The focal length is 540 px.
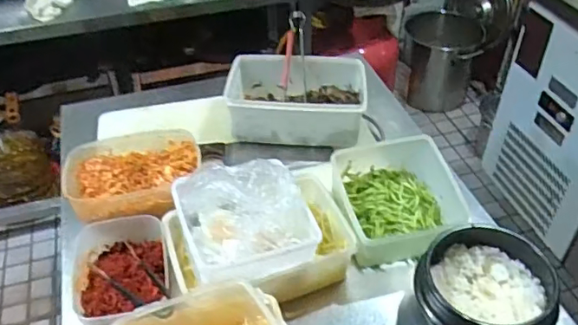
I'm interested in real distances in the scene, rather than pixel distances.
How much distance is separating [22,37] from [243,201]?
1.013m

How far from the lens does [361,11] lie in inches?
68.80

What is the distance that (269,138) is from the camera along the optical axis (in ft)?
2.854

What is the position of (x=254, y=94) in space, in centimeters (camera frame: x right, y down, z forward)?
(-6.1, -11.9, 95.8)

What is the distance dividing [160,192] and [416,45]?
162.5 centimetres

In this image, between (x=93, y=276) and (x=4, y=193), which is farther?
(x=4, y=193)

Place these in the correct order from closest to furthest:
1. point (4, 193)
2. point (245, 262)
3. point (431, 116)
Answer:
point (245, 262)
point (4, 193)
point (431, 116)

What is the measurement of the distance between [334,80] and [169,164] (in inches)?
13.30

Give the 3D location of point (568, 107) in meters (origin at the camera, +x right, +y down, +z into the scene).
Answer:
(0.678, -0.135, 1.318)

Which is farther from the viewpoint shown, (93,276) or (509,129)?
(509,129)

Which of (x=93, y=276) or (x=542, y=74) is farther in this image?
(x=542, y=74)

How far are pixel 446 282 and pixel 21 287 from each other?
1.378m

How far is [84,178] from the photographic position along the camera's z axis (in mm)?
744

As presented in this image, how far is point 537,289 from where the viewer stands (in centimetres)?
64.3

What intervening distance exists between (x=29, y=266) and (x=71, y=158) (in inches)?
42.44

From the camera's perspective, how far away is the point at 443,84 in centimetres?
209.1

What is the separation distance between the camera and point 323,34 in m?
1.719

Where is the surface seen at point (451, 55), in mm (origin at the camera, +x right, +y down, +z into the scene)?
(614, -405, 2046)

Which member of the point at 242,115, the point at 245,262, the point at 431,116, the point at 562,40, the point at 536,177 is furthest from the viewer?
the point at 431,116

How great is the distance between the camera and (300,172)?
0.754 meters

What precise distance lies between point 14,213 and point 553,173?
1624 millimetres

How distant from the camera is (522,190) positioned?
5.138 ft

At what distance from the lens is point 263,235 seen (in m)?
0.646
